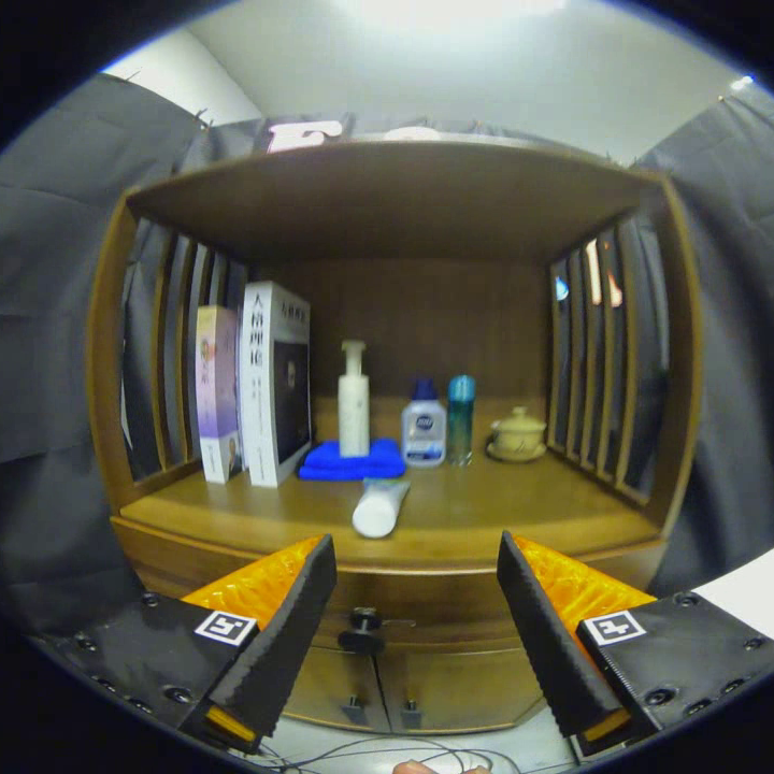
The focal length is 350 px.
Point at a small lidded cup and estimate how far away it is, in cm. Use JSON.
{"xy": [518, 434], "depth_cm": 49.9}
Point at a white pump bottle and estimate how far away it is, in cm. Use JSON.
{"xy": [353, 401], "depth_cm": 48.4}
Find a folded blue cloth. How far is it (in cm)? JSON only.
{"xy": [352, 461], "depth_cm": 43.3}
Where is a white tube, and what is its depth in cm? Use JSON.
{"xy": [381, 507], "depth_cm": 28.0}
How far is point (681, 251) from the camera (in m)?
0.23
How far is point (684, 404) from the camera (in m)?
0.25
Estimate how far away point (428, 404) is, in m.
0.48
